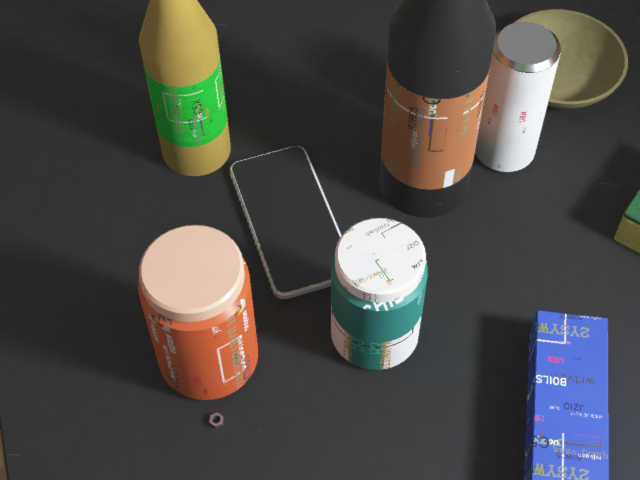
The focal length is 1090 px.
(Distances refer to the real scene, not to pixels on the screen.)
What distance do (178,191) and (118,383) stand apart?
0.601ft

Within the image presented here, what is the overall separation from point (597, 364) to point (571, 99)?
28.5cm

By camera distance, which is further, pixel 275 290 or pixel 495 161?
pixel 495 161

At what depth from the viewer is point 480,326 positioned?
85.2 centimetres

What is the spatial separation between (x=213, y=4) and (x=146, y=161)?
196 mm

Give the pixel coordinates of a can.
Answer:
(516,95)

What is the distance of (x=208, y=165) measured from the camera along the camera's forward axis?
36.51 inches

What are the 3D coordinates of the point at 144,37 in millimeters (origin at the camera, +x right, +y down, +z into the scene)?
(-132, -153, 821)

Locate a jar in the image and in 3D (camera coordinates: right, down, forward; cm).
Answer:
(377,293), at (3.9, 3.6, 73.7)

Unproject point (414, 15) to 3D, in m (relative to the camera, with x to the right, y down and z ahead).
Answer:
(0.065, -0.154, 0.746)

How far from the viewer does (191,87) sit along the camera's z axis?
0.842m

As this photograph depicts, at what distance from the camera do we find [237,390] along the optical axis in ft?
2.700

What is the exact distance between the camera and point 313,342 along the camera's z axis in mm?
845

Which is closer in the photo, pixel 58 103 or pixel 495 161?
pixel 495 161

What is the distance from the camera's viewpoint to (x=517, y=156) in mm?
912

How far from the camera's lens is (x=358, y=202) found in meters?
0.918

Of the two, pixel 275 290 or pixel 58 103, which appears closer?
pixel 275 290

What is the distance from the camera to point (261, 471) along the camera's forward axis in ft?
2.583

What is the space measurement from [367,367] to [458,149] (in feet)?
0.597
